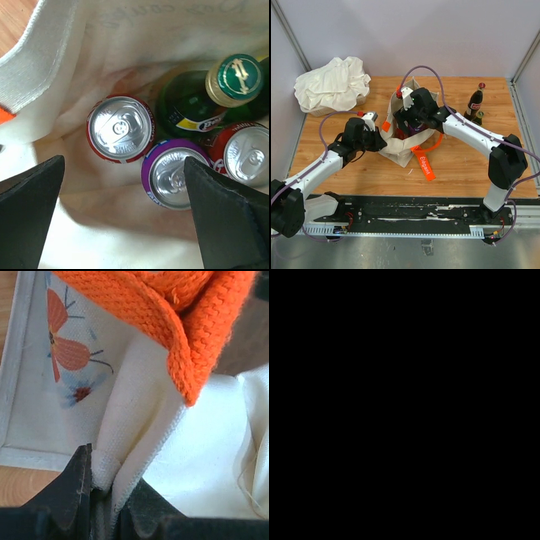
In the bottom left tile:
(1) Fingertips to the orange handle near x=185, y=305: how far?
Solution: 0.092 m
